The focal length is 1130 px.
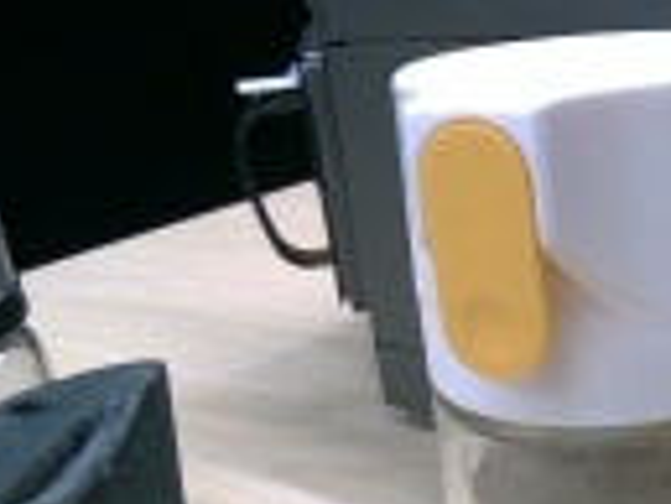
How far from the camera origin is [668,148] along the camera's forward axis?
146mm

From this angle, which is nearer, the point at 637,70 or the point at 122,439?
the point at 122,439

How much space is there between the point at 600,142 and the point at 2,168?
152.1 cm

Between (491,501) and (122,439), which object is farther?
(491,501)

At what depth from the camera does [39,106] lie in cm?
162.6

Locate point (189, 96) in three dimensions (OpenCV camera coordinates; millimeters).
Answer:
(-198, -226, 1780)

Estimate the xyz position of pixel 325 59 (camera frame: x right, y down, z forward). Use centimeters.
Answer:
(-0.1, -5.6, 34.5)

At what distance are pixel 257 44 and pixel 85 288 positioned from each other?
4.247 feet

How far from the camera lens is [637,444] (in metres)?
0.160

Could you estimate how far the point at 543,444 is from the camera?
0.542ft

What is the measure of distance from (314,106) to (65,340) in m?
0.210

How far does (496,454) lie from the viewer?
0.566 feet

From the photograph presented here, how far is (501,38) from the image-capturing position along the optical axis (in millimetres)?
294

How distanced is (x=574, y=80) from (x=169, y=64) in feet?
5.398

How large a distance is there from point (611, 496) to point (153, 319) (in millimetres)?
387

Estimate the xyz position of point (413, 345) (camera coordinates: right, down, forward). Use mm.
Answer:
(25, 29, 356)

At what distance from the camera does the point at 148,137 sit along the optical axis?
5.695 feet

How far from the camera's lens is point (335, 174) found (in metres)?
0.369

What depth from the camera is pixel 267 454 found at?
377 mm

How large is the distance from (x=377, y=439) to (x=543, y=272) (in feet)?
0.764
